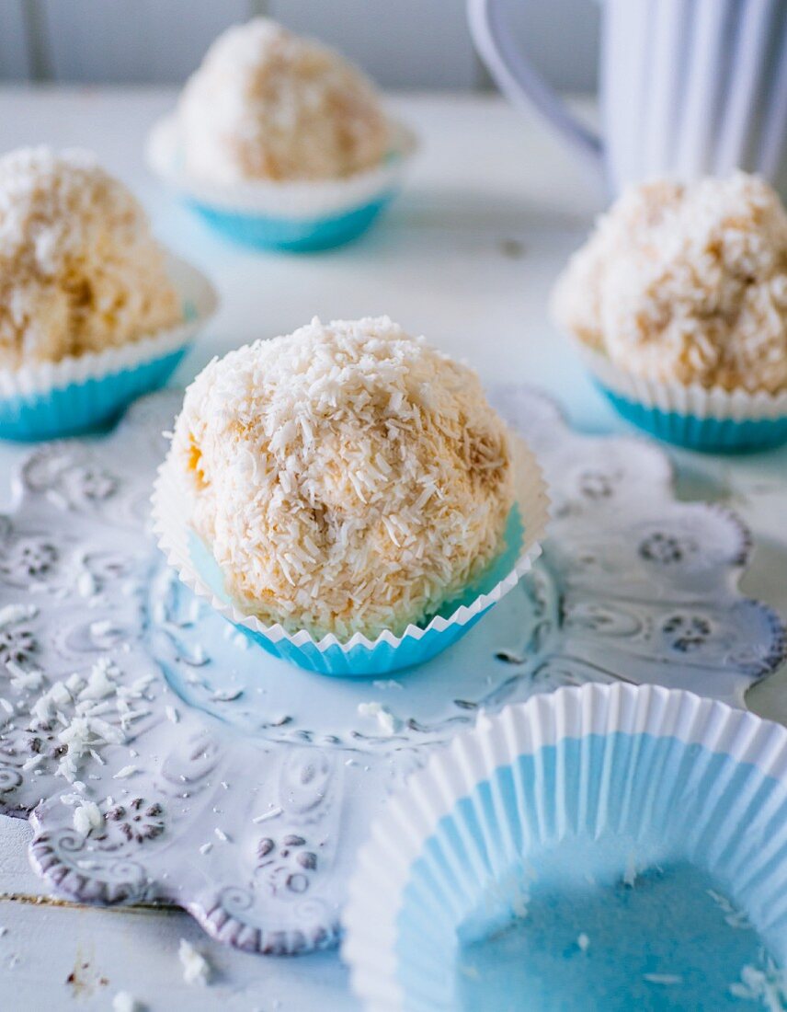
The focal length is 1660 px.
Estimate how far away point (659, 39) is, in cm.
39.7
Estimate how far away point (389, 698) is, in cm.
30.6
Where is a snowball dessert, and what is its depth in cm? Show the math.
Position in the image: (343, 477)
Opposite edges: (176, 423), (504, 526)
Size in pixels = sqrt((504 - 176)^2 + (526 - 423)^2) = 344 px
Real size ≈ 6.1 cm
Distance = focal length * real size / size in pixels = 1660 * 6.1 / 344 = 29.4 cm
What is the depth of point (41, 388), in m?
0.359
